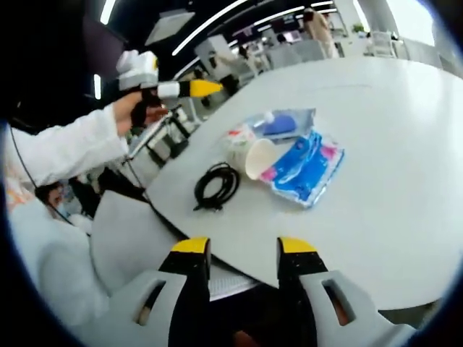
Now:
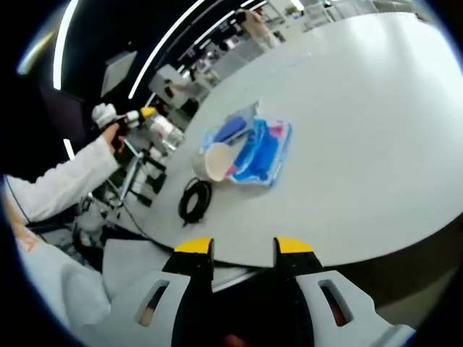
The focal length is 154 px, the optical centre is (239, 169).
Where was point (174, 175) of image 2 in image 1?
[197, 146]
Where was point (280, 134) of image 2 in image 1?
[331, 156]
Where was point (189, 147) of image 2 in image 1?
[221, 124]
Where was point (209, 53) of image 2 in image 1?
[264, 38]
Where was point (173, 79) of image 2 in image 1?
[221, 51]
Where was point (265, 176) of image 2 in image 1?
[305, 195]
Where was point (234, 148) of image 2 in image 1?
[277, 149]
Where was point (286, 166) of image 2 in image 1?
[328, 193]
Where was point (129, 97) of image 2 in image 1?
[173, 54]
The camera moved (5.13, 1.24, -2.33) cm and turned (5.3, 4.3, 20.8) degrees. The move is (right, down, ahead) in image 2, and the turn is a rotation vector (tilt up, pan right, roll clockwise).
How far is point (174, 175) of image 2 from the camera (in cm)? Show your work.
In image 1: (197, 146)
Lens distortion: small
Corrected for the turn = (197, 146) rotated by (-5.3, -4.3, -20.8) degrees = (182, 178)
Parallax in x = 182 - 174 = 8 px, too small to triangulate
Depth ≈ 55.1 cm
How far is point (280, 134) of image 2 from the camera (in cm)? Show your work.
In image 1: (331, 156)
Lens distortion: too large to triangulate
Depth ≈ 26.3 cm
